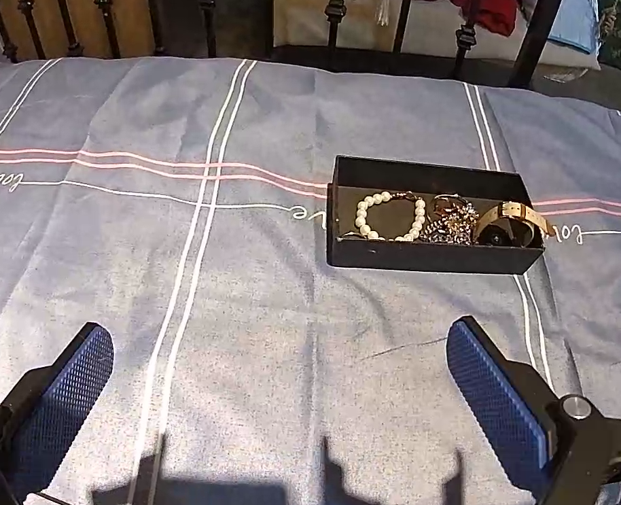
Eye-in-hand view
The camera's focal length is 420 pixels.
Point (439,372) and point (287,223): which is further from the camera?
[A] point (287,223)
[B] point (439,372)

[A] point (287,223)

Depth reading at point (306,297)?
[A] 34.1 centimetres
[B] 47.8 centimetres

[A] 34.1 centimetres

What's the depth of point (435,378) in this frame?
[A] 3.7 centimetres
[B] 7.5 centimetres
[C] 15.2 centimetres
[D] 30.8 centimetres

[D] 30.8 centimetres

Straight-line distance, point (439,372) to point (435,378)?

0.7 centimetres

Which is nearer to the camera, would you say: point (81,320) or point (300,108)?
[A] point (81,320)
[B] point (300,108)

[A] point (81,320)

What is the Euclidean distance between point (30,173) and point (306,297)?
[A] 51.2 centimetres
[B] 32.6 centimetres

[B] 32.6 centimetres

